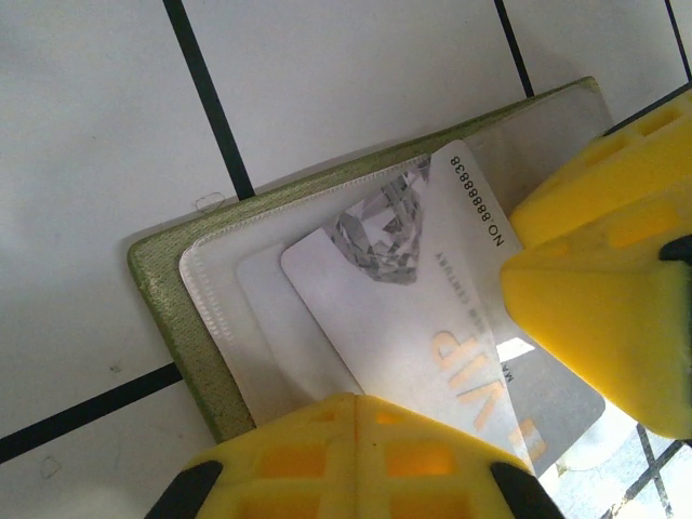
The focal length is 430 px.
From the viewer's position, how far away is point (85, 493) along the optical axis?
7.7cm

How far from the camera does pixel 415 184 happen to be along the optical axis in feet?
0.346

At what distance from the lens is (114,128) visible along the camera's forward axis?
0.276 ft

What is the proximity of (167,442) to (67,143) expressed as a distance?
0.199 feet

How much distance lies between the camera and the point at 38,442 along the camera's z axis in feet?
0.244

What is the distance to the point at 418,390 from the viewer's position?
0.318 feet

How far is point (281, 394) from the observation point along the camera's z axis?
8.9cm

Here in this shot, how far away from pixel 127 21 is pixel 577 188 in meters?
0.106

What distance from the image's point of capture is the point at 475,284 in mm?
106

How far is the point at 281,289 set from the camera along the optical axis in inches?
3.56

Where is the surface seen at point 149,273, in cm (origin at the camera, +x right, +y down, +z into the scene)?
(-3.8, 0.2, 8.3)

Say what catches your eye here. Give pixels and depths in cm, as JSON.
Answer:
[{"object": "white card", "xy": [400, 314], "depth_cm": 9.7}, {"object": "card holder", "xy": [163, 293], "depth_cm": 8.4}, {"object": "table", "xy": [325, 88], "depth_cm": 10.5}]

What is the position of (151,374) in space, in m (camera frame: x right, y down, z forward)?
(-0.037, 0.022, 0.083)

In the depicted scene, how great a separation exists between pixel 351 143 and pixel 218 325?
0.179 feet

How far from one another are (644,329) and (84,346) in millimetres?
94

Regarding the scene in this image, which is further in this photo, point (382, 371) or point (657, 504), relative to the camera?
point (657, 504)

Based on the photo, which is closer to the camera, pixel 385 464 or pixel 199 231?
pixel 385 464
